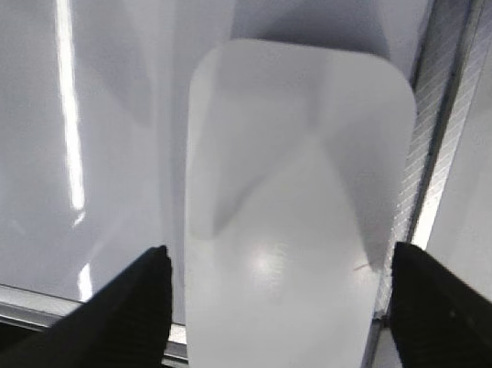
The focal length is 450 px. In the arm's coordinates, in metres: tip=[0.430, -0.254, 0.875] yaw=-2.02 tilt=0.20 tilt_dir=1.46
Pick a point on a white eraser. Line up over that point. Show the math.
White eraser: at (299, 205)
Going straight down, the gripper lands at: (286, 242)
Error right in the picture ≈ 0.004 m
Error up in the picture ≈ 0.013 m
Picture right, in the arm's axes = (cos(yaw), sin(yaw)) = (cos(-2.02), sin(-2.02)) = (-0.434, -0.901)
Picture up, in the arm's axes = (-sin(yaw), cos(yaw)) = (0.901, -0.434)
Move = error right * picture right + error up * picture up = 0.004 * (-0.434, -0.901) + 0.013 * (0.901, -0.434) = (0.010, -0.009) m
Goal = tip + move = (0.430, -0.254) + (0.010, -0.009) = (0.440, -0.263) m
Distance to move = sqrt(0.010^2 + (-0.009)^2) = 0.013 m
Already lined up (within 0.02 m)? 0.013 < 0.02, so yes
